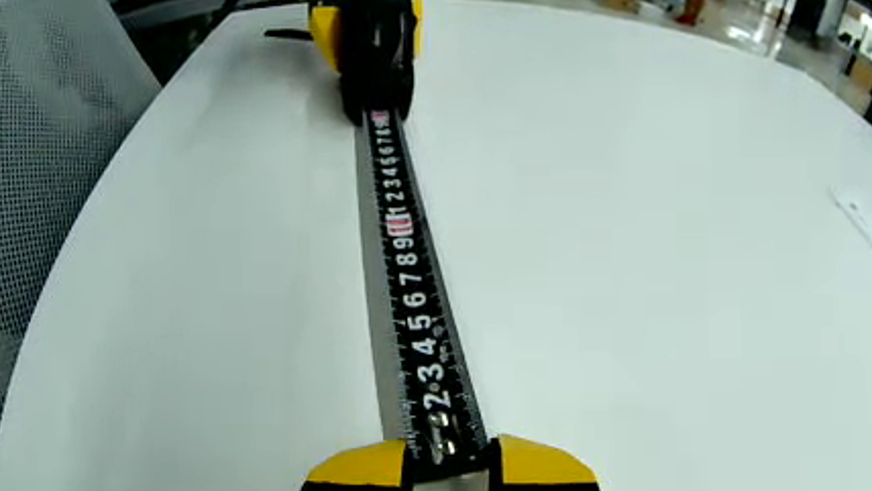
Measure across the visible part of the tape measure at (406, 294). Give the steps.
Actual span: about 3.0 cm
Edge pixels: (369, 305), (442, 285)
Apparent span = sqrt((442 - 369)^2 + (305 - 285)^2) = 76 px
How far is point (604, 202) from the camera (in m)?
0.239
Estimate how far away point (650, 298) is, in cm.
18.7
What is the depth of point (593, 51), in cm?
46.0
